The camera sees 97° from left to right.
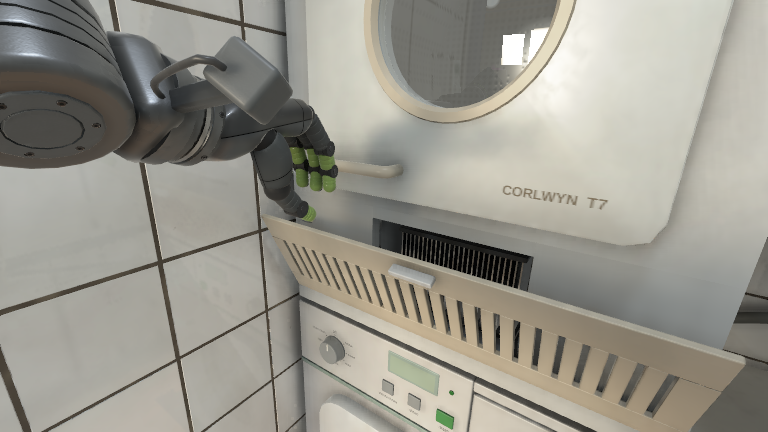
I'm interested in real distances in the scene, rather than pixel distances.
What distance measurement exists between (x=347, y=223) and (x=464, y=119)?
0.267 metres

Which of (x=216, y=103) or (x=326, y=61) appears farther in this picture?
(x=326, y=61)

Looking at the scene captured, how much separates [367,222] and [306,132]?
0.817 ft

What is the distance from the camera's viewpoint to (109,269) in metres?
0.423

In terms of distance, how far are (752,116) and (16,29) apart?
467 millimetres

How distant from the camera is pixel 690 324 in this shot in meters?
0.337

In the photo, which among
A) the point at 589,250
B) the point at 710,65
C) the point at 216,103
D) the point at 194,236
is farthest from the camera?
the point at 194,236

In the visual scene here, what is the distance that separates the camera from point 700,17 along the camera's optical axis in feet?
0.874

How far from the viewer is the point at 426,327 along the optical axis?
495mm

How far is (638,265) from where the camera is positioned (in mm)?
350

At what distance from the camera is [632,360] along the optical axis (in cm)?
31.6

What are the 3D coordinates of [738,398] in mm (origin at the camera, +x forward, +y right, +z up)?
(702, 733, -377)

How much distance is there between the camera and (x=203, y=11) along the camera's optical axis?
455mm

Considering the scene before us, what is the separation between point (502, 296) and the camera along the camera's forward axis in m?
0.359

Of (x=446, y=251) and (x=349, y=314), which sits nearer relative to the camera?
(x=446, y=251)

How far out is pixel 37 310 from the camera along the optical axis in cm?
37.5

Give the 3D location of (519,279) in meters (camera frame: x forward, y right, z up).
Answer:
(0.487, 0.194, -0.091)

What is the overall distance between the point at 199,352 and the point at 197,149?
1.518 feet

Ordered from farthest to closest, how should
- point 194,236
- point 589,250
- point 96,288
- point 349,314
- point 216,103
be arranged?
point 349,314 > point 194,236 > point 96,288 > point 589,250 > point 216,103

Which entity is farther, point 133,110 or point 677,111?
point 677,111

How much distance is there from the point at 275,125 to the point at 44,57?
140 millimetres

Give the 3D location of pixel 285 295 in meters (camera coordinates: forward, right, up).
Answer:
(0.683, -0.198, -0.160)

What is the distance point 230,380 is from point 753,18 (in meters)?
0.803
